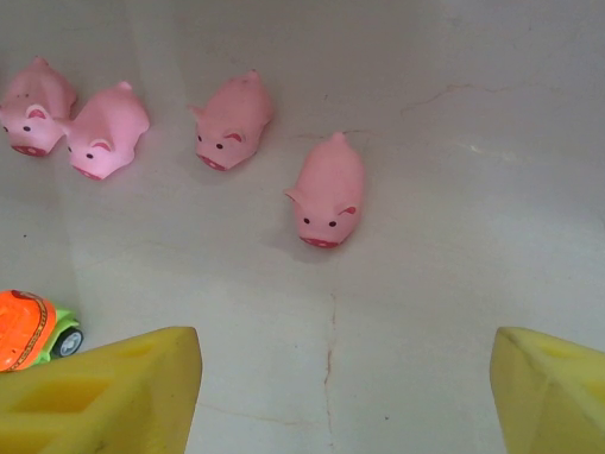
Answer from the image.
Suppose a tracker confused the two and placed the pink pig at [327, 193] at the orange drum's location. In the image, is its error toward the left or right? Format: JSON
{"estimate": "left"}

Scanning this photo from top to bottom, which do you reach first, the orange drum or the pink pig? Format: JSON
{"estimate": "the pink pig"}

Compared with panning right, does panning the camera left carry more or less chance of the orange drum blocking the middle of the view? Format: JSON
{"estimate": "more"}

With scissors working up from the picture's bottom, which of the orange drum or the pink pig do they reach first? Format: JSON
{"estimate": "the orange drum"}

